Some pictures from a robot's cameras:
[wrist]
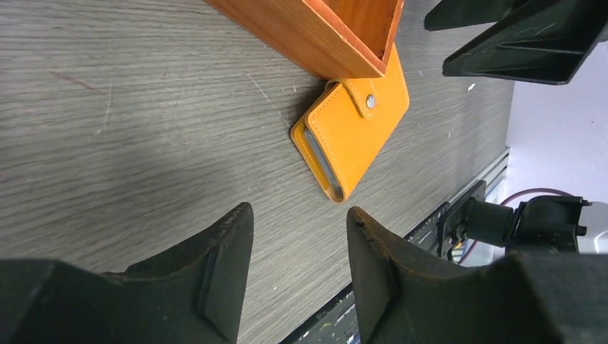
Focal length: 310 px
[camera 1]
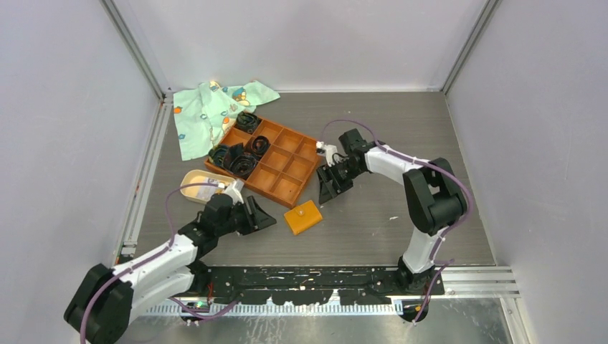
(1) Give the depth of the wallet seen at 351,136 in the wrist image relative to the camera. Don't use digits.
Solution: Twenty-one centimetres
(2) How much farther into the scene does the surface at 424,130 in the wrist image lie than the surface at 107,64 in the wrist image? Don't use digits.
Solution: Twenty-two centimetres
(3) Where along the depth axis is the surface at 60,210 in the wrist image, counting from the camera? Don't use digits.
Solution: Eleven centimetres
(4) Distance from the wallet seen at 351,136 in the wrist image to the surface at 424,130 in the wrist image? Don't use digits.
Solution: Seventeen centimetres
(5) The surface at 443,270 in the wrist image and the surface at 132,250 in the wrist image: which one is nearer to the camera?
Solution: The surface at 443,270 in the wrist image
